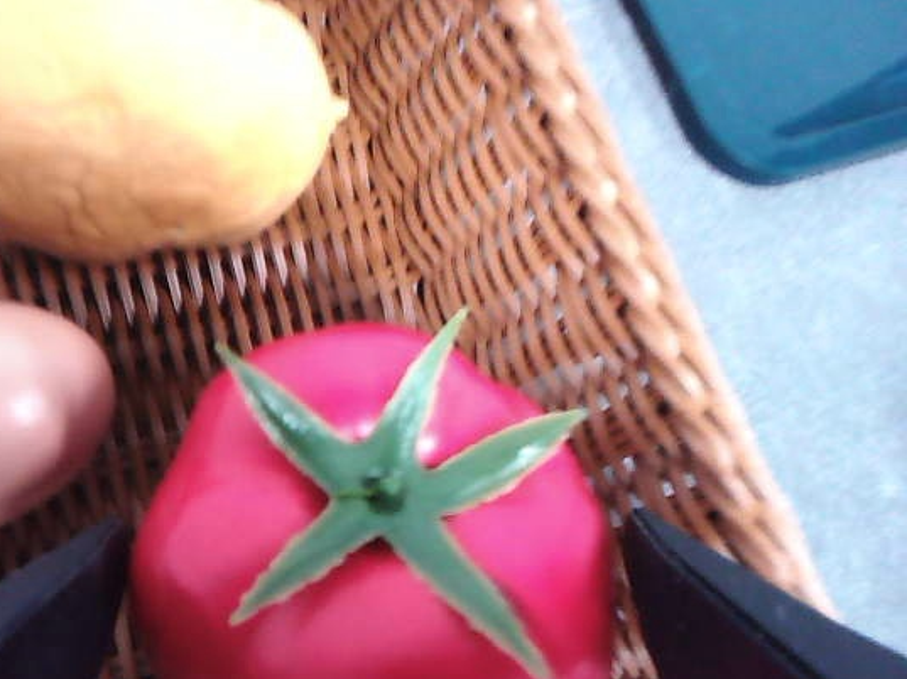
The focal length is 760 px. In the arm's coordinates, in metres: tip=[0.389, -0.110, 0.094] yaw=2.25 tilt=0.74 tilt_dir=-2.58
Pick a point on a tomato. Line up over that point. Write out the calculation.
Tomato: at (360, 662)
Spot straight below the gripper: (385, 534)
Error right in the image ≈ -0.005 m
Error up in the image ≈ -0.019 m
Image right, in the arm's axes = (cos(yaw), sin(yaw)) = (cos(2.25), sin(2.25)) = (-0.628, 0.778)
Image up, in the arm's axes = (-sin(yaw), cos(yaw)) = (-0.778, -0.628)
Move = error right · image right + error up · image up = -0.005 · (-0.628, 0.778) + (-0.019) · (-0.778, -0.628) = (0.018, 0.008) m
Goal = tip + move = (0.389, -0.110) + (0.018, 0.008) = (0.407, -0.102) m
Length of the move = √(0.018² + 0.008²) = 0.01970 m
Already lined up (within 0.02 m)? 0.01970 < 0.02, so yes
